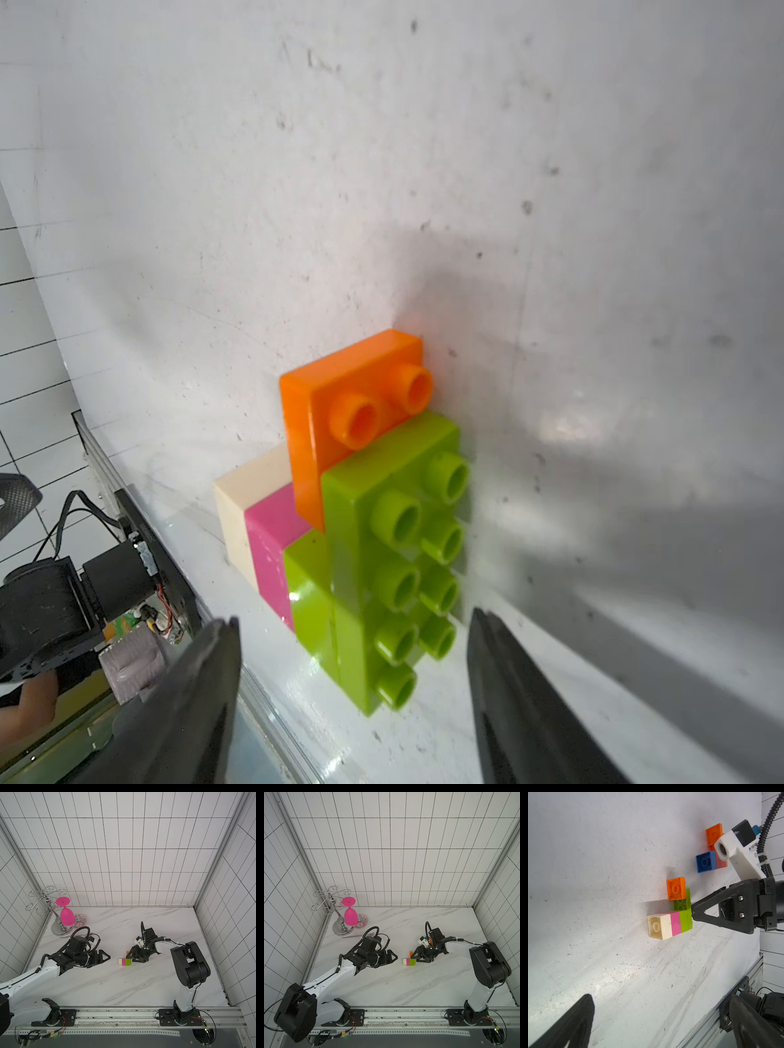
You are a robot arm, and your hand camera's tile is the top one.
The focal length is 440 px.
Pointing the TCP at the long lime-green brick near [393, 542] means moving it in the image up.
